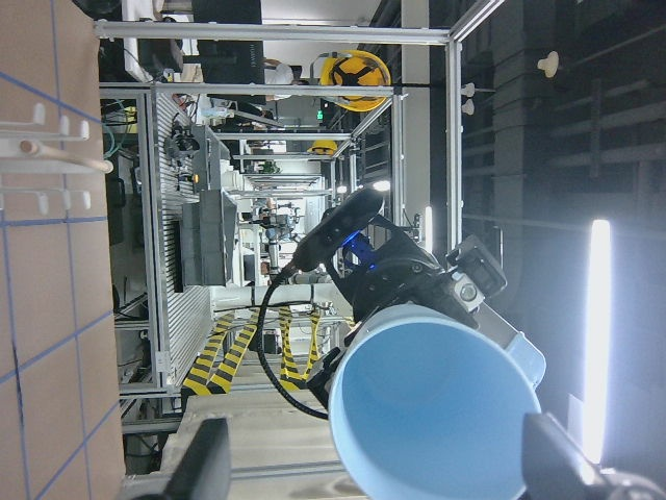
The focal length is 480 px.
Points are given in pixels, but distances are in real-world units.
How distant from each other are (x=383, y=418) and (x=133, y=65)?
1.825 m

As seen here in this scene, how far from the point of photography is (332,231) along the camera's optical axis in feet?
1.262

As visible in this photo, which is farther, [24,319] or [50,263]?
[50,263]

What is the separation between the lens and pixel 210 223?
2028 mm

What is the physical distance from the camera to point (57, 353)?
0.943 m

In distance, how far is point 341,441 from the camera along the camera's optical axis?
230 millimetres

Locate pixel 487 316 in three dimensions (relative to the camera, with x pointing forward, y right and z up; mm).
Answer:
(469, 147, -62)

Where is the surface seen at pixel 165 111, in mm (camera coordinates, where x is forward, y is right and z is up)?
(1906, -671, 553)

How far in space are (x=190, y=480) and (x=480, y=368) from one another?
0.589 ft

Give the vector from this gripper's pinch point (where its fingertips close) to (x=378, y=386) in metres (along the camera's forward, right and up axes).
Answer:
(0.130, 0.013, -0.024)

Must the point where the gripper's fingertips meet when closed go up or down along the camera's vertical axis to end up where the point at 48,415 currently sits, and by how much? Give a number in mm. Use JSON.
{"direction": "down", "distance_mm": 245}

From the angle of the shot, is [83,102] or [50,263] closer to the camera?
[50,263]

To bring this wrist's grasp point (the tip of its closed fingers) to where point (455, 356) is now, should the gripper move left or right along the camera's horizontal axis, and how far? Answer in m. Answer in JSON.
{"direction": "right", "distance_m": 0.054}

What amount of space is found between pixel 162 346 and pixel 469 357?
175.9 centimetres

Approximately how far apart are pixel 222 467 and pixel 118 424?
1318mm

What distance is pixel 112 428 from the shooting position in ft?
4.054

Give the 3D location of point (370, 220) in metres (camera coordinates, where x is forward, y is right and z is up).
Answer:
(0.374, 0.027, 0.025)

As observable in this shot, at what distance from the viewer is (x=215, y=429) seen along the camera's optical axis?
0.135 meters

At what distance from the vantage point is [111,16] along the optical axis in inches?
52.40

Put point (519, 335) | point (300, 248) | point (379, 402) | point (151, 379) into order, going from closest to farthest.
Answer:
point (379, 402)
point (300, 248)
point (519, 335)
point (151, 379)

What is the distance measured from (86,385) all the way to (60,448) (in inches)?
6.33

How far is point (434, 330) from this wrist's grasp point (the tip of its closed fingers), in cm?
12.0

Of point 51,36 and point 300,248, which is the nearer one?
point 300,248

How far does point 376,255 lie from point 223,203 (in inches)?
70.23

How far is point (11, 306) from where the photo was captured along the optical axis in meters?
0.783

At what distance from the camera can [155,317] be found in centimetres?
181.6

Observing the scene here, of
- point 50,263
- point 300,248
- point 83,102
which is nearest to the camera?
point 300,248
